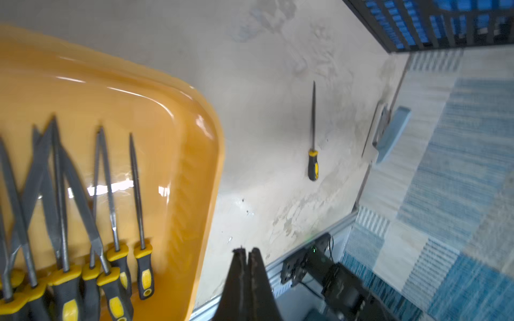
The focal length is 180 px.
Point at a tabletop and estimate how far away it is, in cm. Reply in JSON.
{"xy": [264, 56], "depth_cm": 21.5}
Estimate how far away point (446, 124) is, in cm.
50.0
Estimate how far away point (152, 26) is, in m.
0.144
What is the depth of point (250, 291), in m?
0.066
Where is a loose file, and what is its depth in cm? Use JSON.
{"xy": [313, 133], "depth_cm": 32.2}
